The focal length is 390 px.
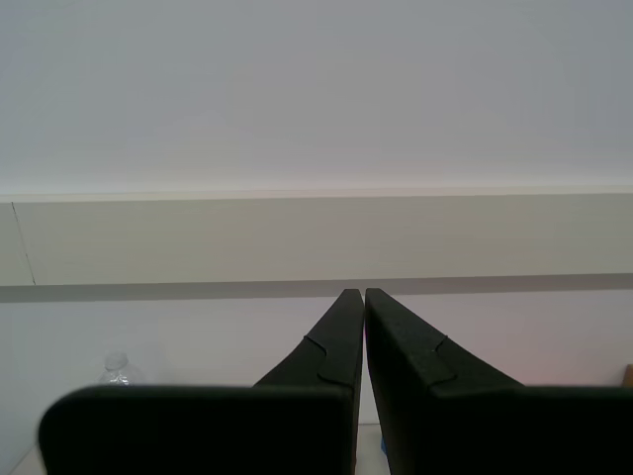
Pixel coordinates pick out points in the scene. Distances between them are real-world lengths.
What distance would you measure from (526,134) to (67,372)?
2.325 feet

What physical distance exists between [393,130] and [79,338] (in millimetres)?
515

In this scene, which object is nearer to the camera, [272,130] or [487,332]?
[272,130]

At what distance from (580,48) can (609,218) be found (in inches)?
8.28

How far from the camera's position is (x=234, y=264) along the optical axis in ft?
1.658

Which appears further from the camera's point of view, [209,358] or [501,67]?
[209,358]

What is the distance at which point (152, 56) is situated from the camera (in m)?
0.436

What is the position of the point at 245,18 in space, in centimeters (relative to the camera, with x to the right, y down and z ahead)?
(-7.8, -24.0, 42.5)

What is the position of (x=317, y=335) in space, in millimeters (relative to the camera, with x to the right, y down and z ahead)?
(0, 19, 73)

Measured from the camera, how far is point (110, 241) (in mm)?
493

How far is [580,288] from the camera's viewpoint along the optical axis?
0.528m

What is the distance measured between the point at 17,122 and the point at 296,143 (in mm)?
332

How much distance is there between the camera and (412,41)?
43.6cm

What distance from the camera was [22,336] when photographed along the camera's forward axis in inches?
21.45

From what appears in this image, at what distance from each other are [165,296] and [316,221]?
233 millimetres

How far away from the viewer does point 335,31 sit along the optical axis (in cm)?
43.1

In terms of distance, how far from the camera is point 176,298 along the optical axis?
53.0 cm

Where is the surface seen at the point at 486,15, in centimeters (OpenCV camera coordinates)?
(18.8, -24.6, 42.7)

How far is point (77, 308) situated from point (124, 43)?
0.351 meters

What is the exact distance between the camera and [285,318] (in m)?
0.543

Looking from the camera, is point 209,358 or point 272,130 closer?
point 272,130
